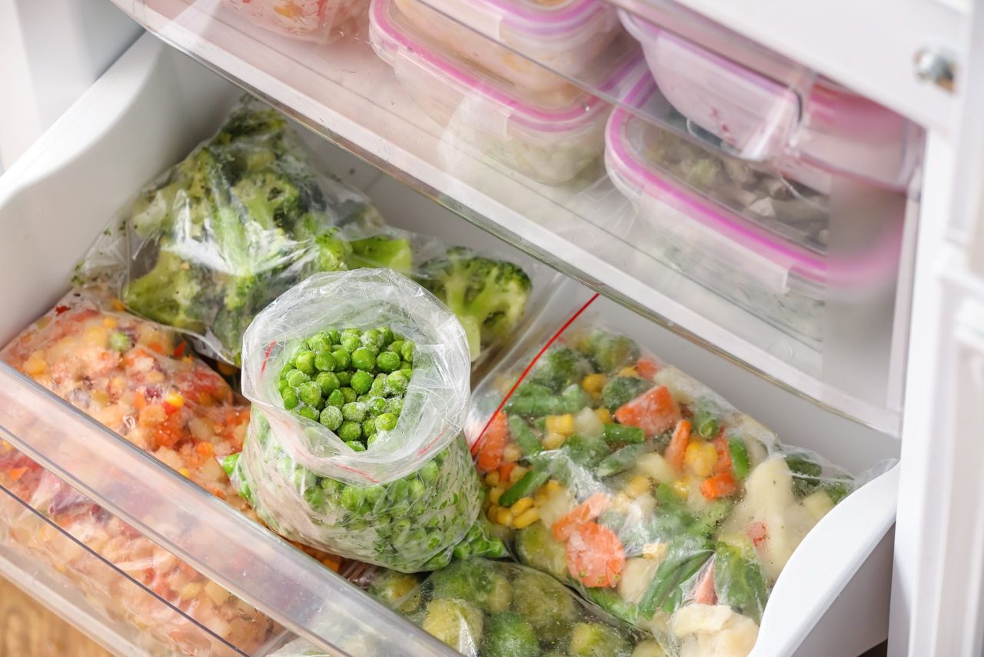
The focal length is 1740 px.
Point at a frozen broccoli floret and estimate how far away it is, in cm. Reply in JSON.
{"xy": [478, 294], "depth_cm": 105.8}
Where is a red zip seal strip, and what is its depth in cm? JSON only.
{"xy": [530, 368], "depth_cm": 103.7}
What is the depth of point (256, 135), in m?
1.074
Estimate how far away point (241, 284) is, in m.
1.030
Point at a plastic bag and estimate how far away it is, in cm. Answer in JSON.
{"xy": [228, 232], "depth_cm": 104.1}
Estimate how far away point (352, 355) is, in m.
0.929
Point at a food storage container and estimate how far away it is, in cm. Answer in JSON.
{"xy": [781, 113], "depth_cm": 76.7}
